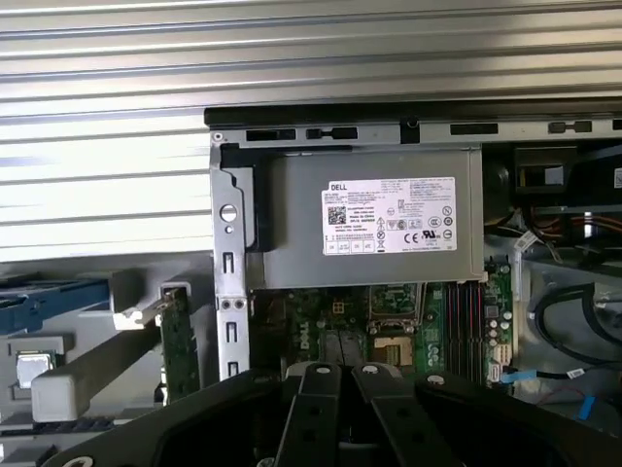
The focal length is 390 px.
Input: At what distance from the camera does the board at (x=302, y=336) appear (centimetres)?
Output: 36.6 centimetres
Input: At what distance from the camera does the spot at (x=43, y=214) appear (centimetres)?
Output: 37.3 centimetres
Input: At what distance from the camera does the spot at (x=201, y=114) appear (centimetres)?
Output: 36.9 centimetres
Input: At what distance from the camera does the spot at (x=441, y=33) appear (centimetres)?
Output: 36.9 centimetres
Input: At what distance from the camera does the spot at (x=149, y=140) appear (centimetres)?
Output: 37.0 centimetres
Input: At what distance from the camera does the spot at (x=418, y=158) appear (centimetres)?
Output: 22.1 centimetres
